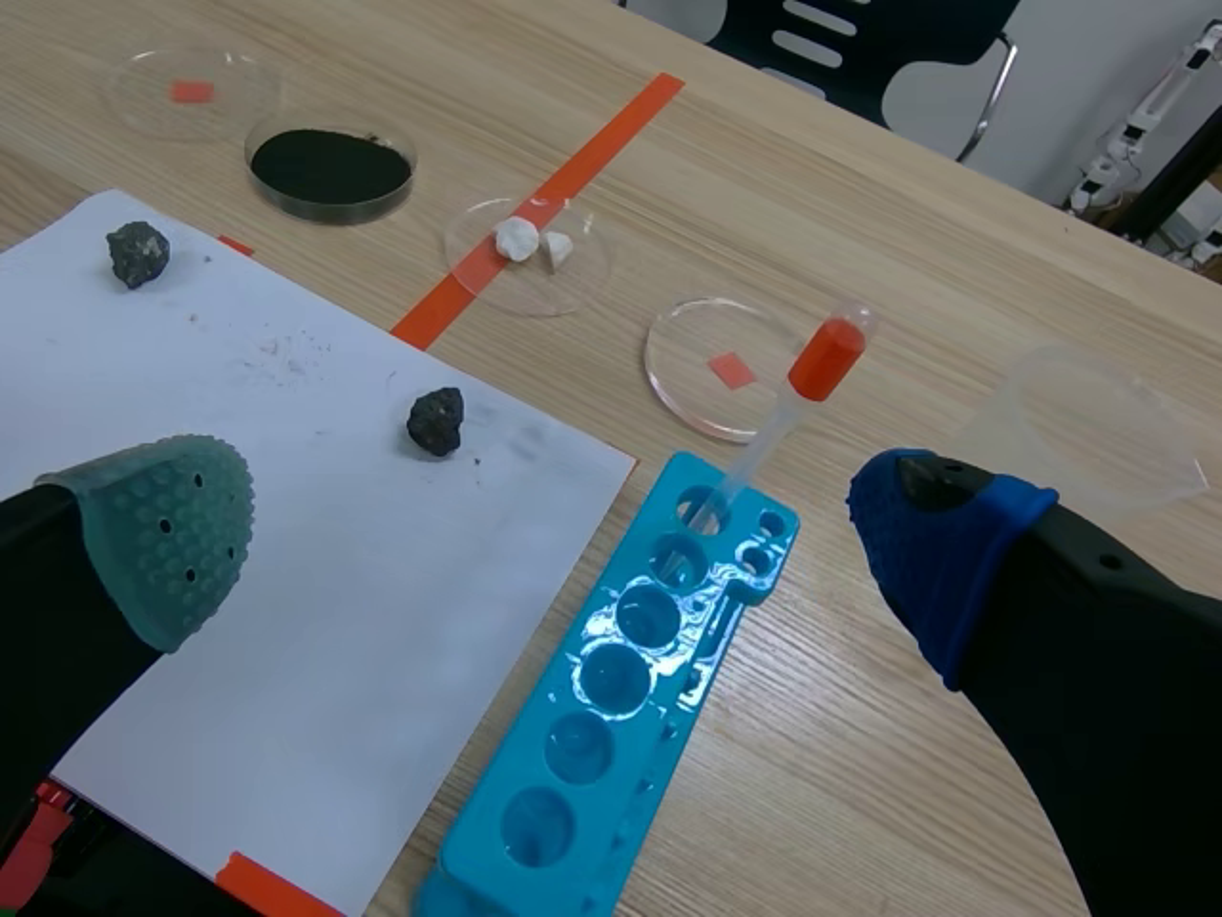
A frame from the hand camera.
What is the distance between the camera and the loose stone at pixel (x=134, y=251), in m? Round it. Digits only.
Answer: 0.33
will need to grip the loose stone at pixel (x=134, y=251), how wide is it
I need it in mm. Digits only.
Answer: 25
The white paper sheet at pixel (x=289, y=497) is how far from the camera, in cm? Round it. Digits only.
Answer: 30
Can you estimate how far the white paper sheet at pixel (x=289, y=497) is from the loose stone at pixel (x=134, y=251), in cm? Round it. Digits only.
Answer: 14
